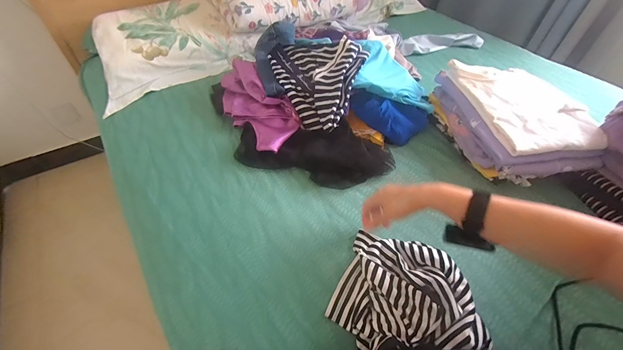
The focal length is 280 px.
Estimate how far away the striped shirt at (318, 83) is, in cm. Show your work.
Opposite edges: (267, 56), (369, 56)
Real size: about 26.1 cm
Size in the image = 369 - 267 = 102 px
Distance from the camera = focal length * real size / size in the image = 280 * 26.1 / 102 = 71.6 cm
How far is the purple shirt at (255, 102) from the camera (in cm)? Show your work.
Opposite edges: (224, 74), (287, 139)
Real size: about 23.6 cm
Size in the image = sqrt((287 - 224)^2 + (139 - 74)^2) = 91 px
Distance from the camera = focal length * real size / size in the image = 280 * 23.6 / 91 = 72.6 cm
